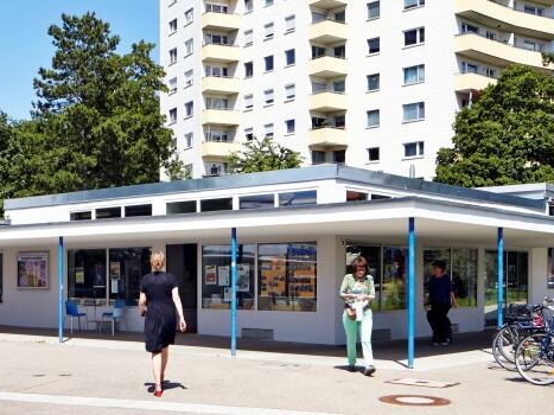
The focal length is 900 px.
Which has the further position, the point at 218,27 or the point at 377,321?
the point at 218,27

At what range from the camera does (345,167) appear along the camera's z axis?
53.6 feet

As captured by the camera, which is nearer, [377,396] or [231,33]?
[377,396]

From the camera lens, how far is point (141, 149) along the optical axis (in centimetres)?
3898

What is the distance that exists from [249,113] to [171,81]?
880cm

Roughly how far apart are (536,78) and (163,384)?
32.1 meters

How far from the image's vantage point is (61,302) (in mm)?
17774

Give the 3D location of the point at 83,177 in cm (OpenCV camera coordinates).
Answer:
(-843, -132, 3939)

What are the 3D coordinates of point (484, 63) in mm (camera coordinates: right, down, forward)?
(11476, -7968, 49915)

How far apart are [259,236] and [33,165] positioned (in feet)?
84.2

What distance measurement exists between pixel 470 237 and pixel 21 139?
102ft

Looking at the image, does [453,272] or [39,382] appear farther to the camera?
[453,272]

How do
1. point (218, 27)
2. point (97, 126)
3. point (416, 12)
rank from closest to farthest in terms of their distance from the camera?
point (97, 126), point (416, 12), point (218, 27)

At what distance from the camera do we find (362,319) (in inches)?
488

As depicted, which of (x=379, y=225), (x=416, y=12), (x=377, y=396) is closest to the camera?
(x=377, y=396)

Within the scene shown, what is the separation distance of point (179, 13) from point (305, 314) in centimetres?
4886

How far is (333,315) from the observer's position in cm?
1653

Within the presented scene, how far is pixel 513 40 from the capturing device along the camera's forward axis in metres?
52.2

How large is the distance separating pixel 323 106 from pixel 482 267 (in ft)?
106

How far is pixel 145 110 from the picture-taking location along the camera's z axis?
4057 cm

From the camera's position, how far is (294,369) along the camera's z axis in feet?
42.6

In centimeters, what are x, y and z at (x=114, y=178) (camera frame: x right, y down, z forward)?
(-719, -128, 3995)

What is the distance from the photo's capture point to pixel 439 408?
9.70 metres
